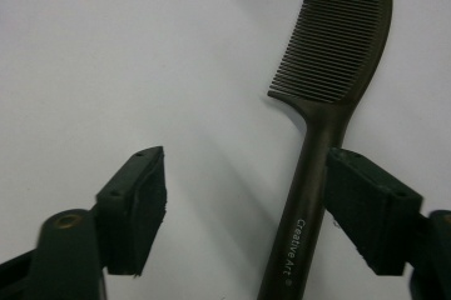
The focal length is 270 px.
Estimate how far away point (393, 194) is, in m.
0.067
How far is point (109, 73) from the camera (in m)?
0.167
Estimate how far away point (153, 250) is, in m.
0.144
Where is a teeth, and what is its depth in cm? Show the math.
Pixel: (332, 41)
Edges: (293, 32), (367, 61)
Span in the image = sqrt((367 - 293)^2 + (61 - 32)^2) = 79 px
True span ≈ 4.4 cm
Depth = focal length * true span / span in the image = 270 * 4.4 / 79 = 15.0 cm
